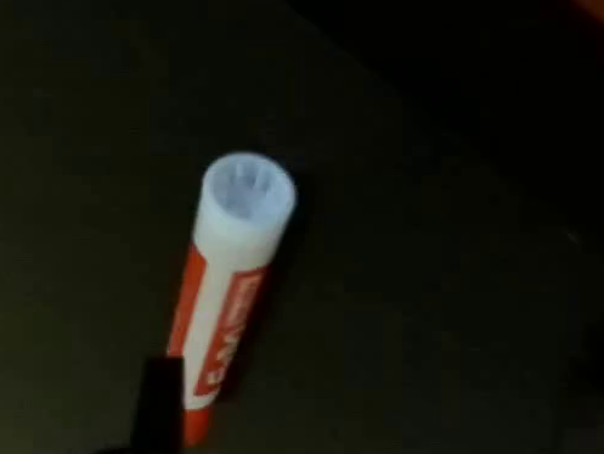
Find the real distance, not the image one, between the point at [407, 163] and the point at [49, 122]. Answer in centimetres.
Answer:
about 10.4 centimetres
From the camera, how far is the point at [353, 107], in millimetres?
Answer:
about 159 millimetres
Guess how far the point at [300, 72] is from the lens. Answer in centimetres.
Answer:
about 16.2 centimetres
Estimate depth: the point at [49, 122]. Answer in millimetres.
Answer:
about 221 millimetres
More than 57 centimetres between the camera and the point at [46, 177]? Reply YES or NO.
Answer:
NO
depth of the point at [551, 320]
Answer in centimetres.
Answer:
about 16.1 centimetres
